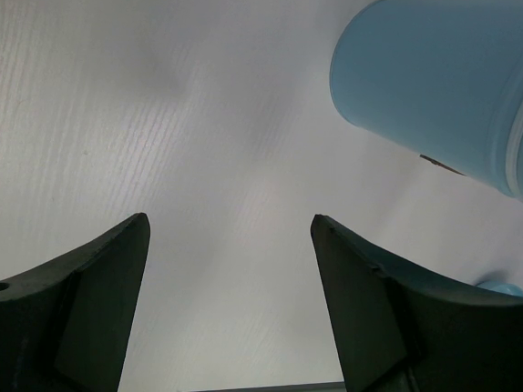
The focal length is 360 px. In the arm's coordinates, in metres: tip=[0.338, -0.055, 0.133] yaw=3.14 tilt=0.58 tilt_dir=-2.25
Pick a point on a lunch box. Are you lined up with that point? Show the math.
Lunch box: at (436, 82)
Going straight down, the gripper lands at: (169, 137)
Error right in the picture ≈ 0.131 m
Error up in the picture ≈ 0.048 m
Picture right, in the arm's axes = (cos(yaw), sin(yaw)) = (cos(3.14), sin(3.14)) = (-1.000, 0.002)
Picture up, in the arm's axes = (-sin(yaw), cos(yaw)) = (-0.002, -1.000)
Move = error right · picture right + error up · picture up = 0.131 · (-1.000, 0.002) + 0.048 · (-0.002, -1.000) = (-0.131, -0.048) m
New position = tip + move = (0.338, -0.055) + (-0.131, -0.048) = (0.207, -0.103) m
Length of the move = √((-0.131)² + (-0.048)²) = 0.140 m
Lined up (within 0.02 m)? 0.140 ≥ 0.02, so no
